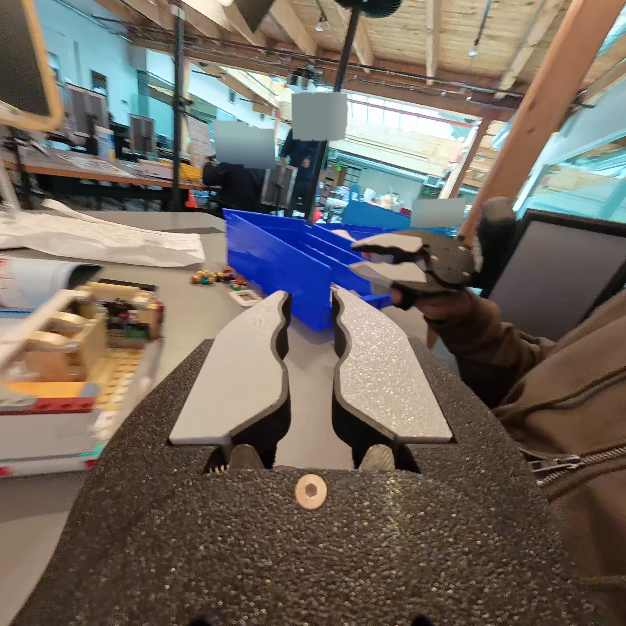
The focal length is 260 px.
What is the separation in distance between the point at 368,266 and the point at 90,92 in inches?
112.41

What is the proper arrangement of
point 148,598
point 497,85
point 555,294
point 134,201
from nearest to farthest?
point 148,598 → point 555,294 → point 134,201 → point 497,85

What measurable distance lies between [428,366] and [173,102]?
36.88 inches

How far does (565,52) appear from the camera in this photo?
1202mm

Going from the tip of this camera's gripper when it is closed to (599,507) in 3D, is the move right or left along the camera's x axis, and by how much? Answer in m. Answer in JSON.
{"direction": "right", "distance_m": 0.186}

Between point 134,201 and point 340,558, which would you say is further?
point 134,201

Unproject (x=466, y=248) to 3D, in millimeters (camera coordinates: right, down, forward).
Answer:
(198, -83, 339)

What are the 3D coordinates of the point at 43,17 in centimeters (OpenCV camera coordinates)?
(-469.8, -514.7, 457.4)

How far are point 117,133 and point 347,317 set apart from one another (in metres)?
3.678

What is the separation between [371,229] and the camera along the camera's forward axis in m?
0.959

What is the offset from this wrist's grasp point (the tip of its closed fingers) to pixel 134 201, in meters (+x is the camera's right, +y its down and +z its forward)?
(-2.345, -1.459, 3.300)

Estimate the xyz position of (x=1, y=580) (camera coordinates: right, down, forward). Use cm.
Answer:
(-14.1, 12.1, 11.9)

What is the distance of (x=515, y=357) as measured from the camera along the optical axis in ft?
1.135

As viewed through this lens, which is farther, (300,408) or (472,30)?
(472,30)

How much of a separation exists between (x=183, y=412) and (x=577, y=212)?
5515 millimetres

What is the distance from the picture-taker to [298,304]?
39.5 centimetres

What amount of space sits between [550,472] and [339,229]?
884 millimetres

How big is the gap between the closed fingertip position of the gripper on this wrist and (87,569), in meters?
0.119

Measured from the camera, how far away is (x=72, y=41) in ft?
16.092

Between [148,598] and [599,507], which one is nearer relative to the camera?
[148,598]

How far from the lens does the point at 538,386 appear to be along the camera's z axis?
261mm

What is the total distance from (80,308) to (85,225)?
1.282ft

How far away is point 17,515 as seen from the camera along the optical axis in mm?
138

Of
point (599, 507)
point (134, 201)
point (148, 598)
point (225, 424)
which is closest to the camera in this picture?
point (148, 598)

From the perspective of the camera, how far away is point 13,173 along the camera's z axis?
1224 mm

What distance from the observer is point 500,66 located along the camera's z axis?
4.209 m

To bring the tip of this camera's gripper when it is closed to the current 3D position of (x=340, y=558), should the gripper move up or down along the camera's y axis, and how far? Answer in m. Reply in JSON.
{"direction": "down", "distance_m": 0.049}
